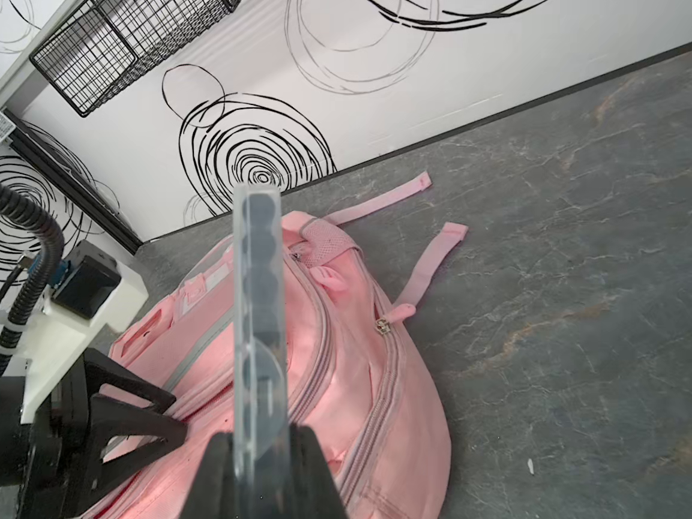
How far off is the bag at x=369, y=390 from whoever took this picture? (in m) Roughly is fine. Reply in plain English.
I'd estimate 0.31 m.
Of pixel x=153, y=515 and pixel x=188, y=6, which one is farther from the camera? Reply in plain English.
That's pixel x=188, y=6.
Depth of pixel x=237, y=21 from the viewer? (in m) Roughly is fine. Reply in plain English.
About 0.54 m from the camera.
